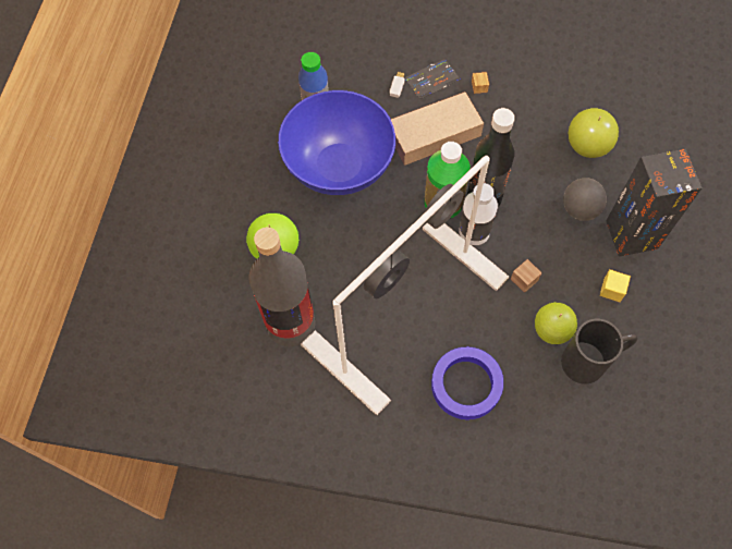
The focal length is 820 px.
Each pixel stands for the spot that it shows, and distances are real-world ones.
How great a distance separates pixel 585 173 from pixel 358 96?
40.8 cm

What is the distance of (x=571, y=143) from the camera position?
137.4 centimetres

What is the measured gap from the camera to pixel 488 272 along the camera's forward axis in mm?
1303

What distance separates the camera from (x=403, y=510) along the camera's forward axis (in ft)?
6.585

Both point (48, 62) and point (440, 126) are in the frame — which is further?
point (440, 126)

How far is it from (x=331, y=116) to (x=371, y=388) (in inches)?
18.82

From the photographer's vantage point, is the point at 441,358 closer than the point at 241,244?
Yes

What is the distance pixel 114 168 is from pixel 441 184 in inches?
21.63

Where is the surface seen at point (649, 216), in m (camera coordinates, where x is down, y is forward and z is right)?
(-0.087, 1.196, 0.422)

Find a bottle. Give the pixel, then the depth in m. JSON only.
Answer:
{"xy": [281, 291], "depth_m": 1.089}

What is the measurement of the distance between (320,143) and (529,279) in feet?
1.408

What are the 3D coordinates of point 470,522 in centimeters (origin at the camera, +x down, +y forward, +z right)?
(60.6, 199.2, 25.5)

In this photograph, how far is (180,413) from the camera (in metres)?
1.232

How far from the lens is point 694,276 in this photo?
1.308m

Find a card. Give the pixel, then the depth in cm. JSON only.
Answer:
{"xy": [431, 78], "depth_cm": 146.9}

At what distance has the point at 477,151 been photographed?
1241 millimetres

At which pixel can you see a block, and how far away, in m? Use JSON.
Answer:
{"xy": [479, 83], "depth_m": 1.439}

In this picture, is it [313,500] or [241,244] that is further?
[313,500]

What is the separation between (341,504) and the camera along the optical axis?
2.015m

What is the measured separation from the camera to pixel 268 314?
115.4 centimetres
